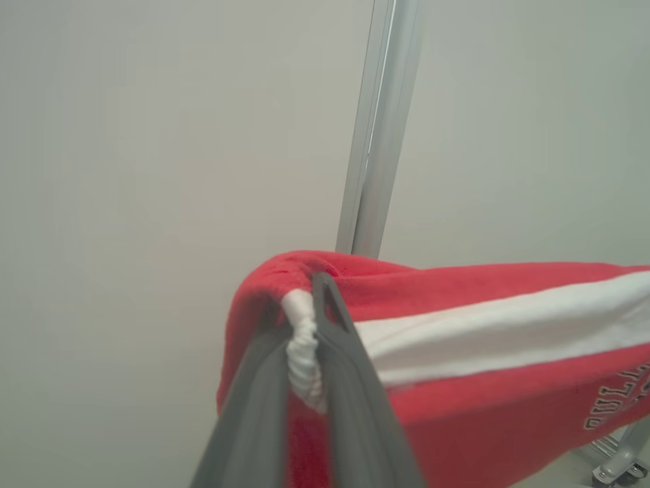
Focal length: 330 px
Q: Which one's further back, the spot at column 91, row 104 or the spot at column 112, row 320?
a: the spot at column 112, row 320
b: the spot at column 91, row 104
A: a
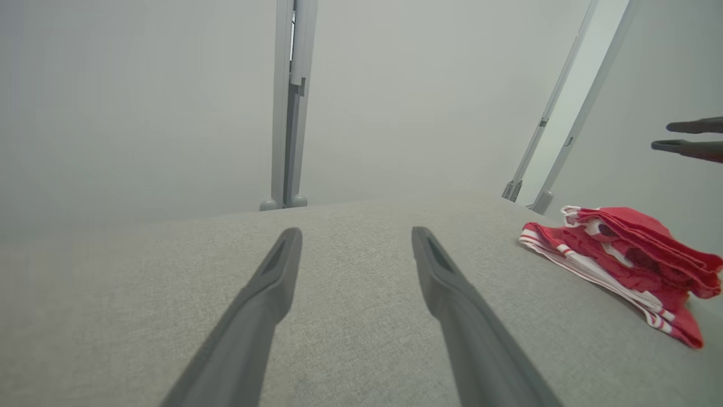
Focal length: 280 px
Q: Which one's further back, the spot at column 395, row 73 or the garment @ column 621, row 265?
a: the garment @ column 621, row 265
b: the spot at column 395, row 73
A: b
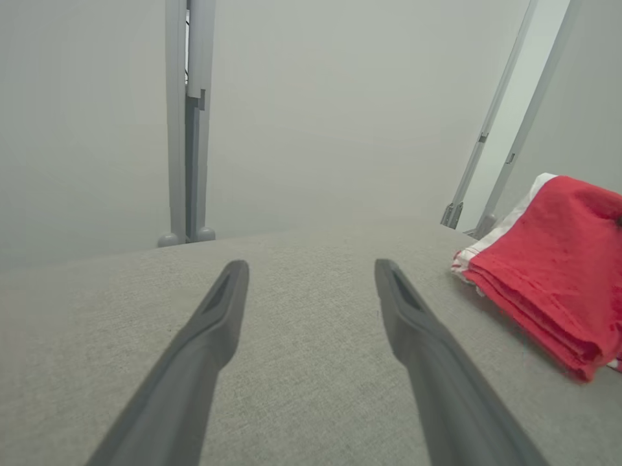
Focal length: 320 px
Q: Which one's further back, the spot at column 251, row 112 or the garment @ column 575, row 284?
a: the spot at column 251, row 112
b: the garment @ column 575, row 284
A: a
